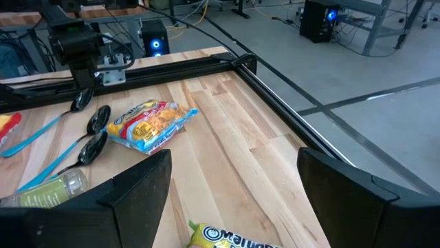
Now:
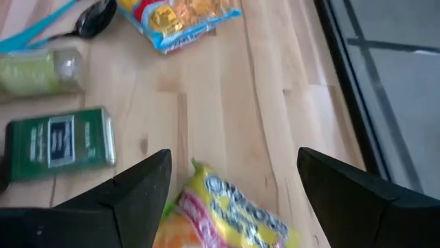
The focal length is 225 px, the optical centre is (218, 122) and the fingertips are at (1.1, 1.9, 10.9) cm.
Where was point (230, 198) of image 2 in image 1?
[230, 241]
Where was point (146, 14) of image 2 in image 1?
[129, 132]
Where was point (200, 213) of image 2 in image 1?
out of view
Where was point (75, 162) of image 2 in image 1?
out of view
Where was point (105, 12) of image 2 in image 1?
[100, 140]
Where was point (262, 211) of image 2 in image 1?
[263, 244]
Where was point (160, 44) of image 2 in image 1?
[143, 147]
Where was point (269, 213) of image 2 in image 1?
[272, 246]
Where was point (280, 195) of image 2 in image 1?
[279, 232]
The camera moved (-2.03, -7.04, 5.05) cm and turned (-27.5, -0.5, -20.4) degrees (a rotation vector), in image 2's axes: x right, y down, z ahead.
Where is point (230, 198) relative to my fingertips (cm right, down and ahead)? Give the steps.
Match in image 1: (230, 241)
Lens distortion: small
Corrected for the turn = (230, 241) rotated by (27.5, 0.5, 20.4) degrees = (211, 123)
Shift in y = 123 - 198 = -75 px
Pixels from centre = 123 - 122 = 1 px
Depth = (focal length · move down - pixels from centre · move ahead) / shift = (225 · (-7.04) - 1 · 5.05) / (-75) = (-1584 - 5.05) / (-75) = -1589.05 / (-75) = 21.2 cm
Right of the camera = (x - centre x) · depth / focal length = (230 - 218) · 21.2 / 225 = 1.1 cm
Down from the camera = (y - centre y) · depth / focal length = (198 - 122) · 21.2 / 225 = 7.2 cm
Offset = (right, down, depth) - fingertips = (1.1, 7.2, 21.2) - (1.1, 1.9, 10.9) = (0.0, 5.3, 10.3) cm
Would closing now pinch that exact spot? no
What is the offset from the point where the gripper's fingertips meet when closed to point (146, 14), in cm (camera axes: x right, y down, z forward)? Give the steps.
Match in image 1: (129, 132)
Lens distortion: small
Corrected for the turn = (129, 132) rotated by (27.5, 0.5, 20.4) degrees = (143, -18)
Shift in y = -18 - 14 = -32 px
Pixels from centre = -18 - 122 = -140 px
Depth = (focal length · move down - pixels from centre · move ahead) / shift = (225 · (-7.04) - (-140) · 5.05) / (-32) = (-1584 - (-707)) / (-32) = -877 / (-32) = 27.4 cm
Right of the camera ≈ -8.9 cm
Down from the camera ≈ -13.2 cm
Offset = (right, down, depth) - fingertips = (-8.9, -13.2, 27.4) - (1.1, 1.9, 10.9) = (-10.0, -15.1, 16.5) cm
Would closing now pinch that exact spot? no
